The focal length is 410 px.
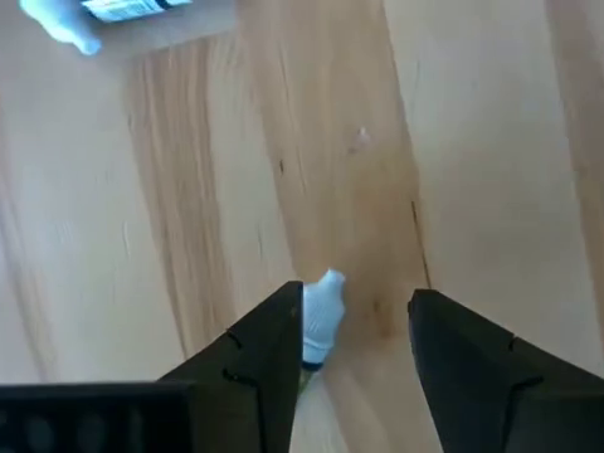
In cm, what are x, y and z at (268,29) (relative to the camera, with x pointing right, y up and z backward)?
(-1.1, 6.3, -13.1)

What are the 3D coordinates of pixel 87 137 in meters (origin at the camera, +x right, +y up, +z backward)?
(-0.073, 0.030, -0.142)

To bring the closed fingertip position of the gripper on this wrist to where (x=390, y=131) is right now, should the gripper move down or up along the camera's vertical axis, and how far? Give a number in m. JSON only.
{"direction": "up", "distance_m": 0.050}

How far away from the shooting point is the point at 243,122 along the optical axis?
0.438 ft

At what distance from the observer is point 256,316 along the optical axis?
0.269 feet

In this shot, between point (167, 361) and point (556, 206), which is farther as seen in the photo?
point (167, 361)

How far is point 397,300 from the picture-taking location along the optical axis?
5.07 inches

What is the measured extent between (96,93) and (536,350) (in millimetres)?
148

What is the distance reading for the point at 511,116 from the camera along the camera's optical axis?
12.1 centimetres

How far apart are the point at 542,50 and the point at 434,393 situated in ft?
0.342

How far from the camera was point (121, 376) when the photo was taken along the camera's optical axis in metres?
0.145

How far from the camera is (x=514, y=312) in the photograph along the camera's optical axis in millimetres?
123

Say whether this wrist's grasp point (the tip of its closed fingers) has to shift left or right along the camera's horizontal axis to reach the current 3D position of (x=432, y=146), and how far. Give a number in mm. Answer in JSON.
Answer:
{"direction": "right", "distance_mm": 25}

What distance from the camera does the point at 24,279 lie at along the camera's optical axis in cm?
14.9

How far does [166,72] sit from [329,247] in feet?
0.258

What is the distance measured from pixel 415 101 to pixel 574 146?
0.050 m

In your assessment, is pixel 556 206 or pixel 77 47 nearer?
pixel 556 206

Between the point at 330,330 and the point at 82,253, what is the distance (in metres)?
0.090

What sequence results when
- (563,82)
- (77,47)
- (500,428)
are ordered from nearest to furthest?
(500,428) → (563,82) → (77,47)

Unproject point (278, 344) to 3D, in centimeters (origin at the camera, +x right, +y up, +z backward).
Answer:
(-0.4, -2.0, -7.1)

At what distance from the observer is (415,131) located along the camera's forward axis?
0.125 m

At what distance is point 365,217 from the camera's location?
0.129 metres

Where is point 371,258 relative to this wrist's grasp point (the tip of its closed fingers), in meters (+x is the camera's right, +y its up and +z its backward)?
(0.007, 0.010, -0.021)

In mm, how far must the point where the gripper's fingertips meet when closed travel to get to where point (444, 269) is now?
35

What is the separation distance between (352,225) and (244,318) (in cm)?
5.9

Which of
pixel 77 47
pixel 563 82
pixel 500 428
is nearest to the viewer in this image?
pixel 500 428

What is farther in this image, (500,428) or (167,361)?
(167,361)
